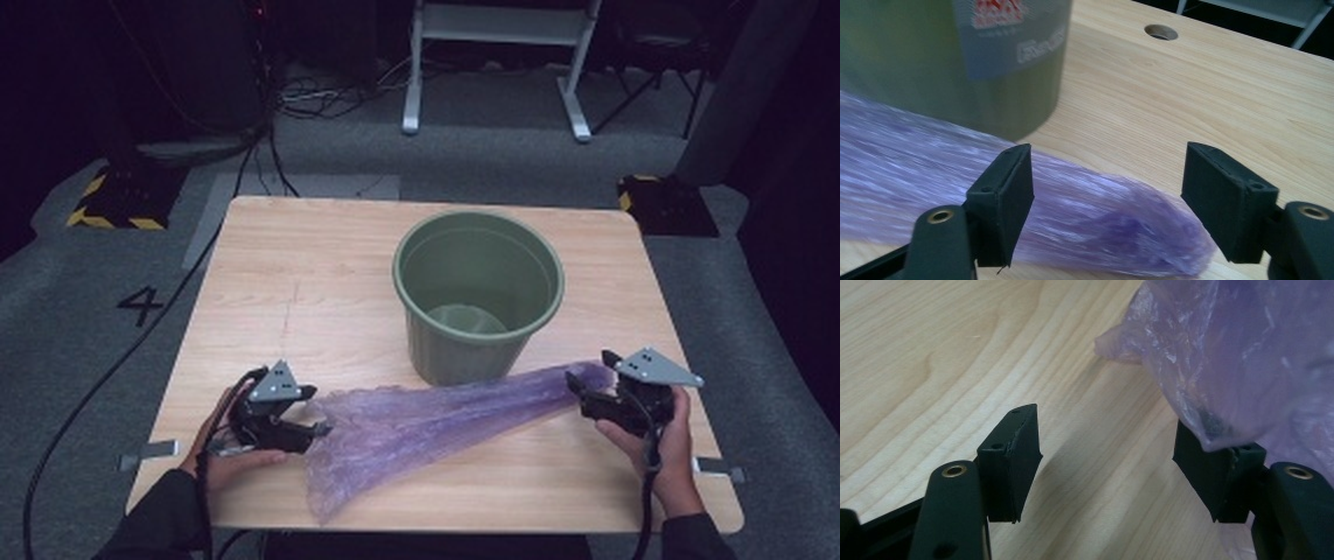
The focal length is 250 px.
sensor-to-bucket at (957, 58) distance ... 12.9 cm
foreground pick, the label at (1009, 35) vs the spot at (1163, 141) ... the label at (1009, 35)
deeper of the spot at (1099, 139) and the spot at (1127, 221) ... the spot at (1099, 139)
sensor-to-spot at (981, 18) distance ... 11.8 cm
